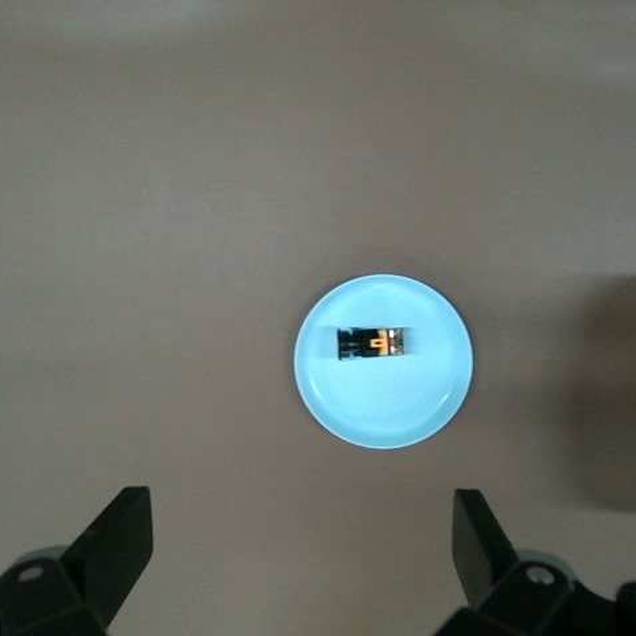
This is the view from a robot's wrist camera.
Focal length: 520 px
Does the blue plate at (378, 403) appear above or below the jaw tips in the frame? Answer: above
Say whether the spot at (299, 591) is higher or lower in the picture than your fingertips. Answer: lower
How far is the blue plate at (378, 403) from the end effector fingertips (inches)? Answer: 15.8 inches
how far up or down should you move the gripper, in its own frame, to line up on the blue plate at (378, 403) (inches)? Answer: down 2.3 inches
